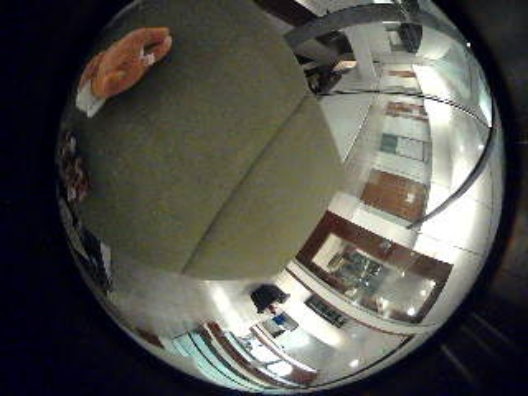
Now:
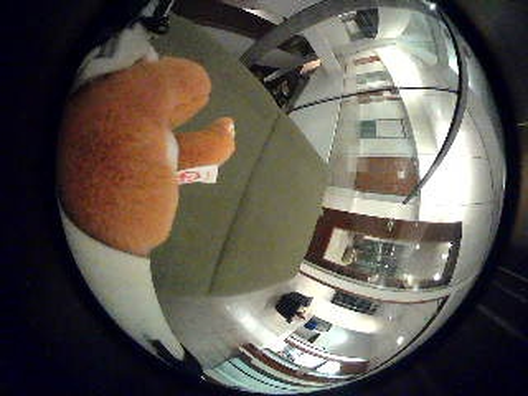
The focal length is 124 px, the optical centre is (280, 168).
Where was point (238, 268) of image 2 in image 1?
[222, 250]
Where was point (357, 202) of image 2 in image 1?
[359, 213]
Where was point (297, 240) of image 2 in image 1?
[293, 235]
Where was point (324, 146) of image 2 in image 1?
[343, 146]
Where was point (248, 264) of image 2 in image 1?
[234, 249]
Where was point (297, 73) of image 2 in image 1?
[331, 69]
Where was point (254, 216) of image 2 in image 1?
[254, 200]
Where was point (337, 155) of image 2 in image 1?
[353, 160]
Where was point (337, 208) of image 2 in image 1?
[339, 214]
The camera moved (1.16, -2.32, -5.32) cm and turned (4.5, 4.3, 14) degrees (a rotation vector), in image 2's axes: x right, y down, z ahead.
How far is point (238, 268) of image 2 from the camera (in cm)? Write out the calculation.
Match in image 1: (222, 250)
Lens distortion: too large to triangulate
Estimated depth ≈ 32.4 cm
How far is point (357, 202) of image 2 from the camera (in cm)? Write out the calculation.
Match in image 1: (359, 213)
Lens distortion: too large to triangulate
Estimated depth ≈ 146.8 cm
